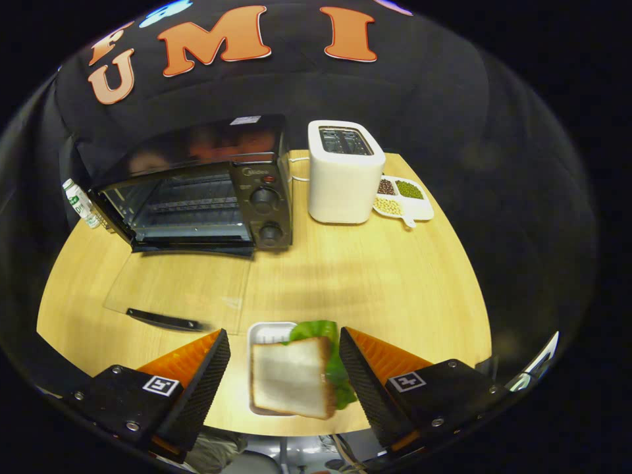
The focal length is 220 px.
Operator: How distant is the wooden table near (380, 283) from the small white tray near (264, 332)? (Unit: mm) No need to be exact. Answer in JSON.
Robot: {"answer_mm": 202}
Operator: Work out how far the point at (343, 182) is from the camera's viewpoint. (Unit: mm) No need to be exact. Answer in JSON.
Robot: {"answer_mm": 344}
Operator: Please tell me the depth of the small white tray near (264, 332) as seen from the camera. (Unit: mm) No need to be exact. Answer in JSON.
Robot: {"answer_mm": 252}
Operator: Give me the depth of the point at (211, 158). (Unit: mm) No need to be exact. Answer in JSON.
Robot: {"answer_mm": 222}
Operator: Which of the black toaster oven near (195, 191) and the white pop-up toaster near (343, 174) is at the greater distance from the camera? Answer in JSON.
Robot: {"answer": "black toaster oven"}
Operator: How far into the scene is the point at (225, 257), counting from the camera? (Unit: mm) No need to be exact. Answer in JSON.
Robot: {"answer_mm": 351}
